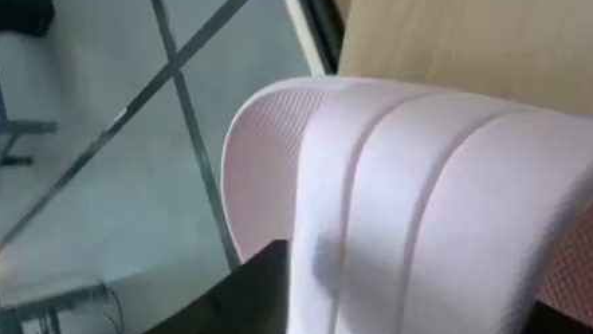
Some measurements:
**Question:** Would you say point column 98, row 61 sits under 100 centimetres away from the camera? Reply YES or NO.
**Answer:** NO

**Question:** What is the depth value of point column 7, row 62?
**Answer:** ~305.0 centimetres

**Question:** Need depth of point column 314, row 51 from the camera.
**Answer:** ~34.3 centimetres

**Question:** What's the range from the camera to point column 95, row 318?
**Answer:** ~257.3 centimetres

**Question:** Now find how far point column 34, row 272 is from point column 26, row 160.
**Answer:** ~84.8 centimetres

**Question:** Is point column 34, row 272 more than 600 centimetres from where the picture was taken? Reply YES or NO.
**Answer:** NO

